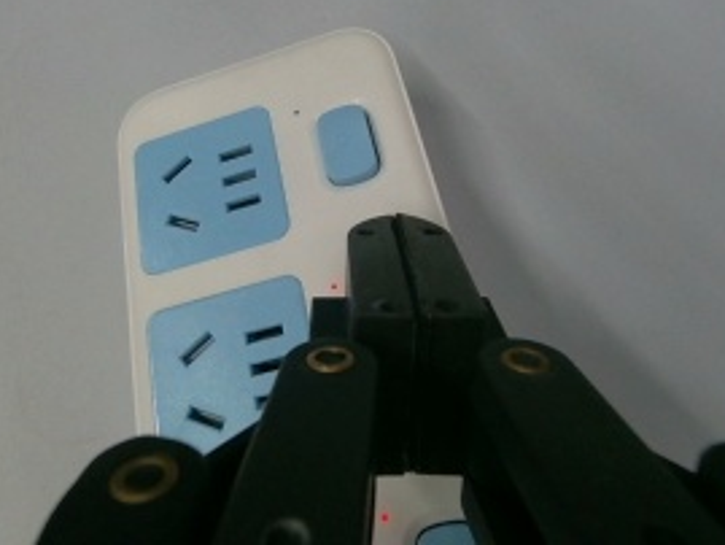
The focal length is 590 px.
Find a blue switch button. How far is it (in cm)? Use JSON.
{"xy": [349, 144], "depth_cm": 12.4}
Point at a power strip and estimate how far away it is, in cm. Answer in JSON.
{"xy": [208, 209], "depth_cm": 12.8}
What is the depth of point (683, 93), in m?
0.14
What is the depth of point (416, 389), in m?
0.08
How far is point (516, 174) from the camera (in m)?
0.15
